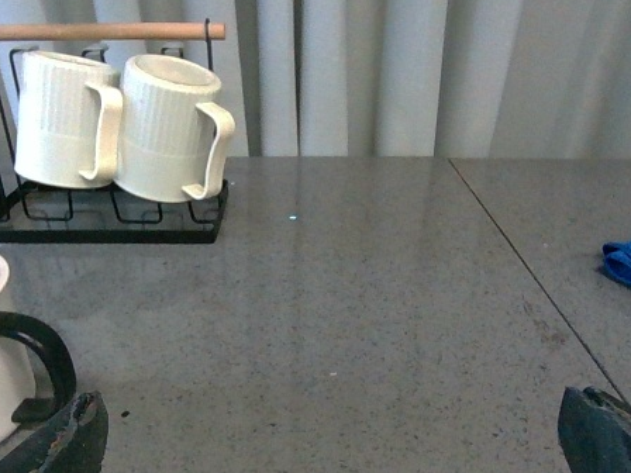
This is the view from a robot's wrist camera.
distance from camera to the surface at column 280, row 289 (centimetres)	42.9
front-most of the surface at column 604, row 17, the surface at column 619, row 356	surface at column 619, row 356
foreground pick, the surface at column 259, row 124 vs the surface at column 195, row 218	surface at column 195, row 218
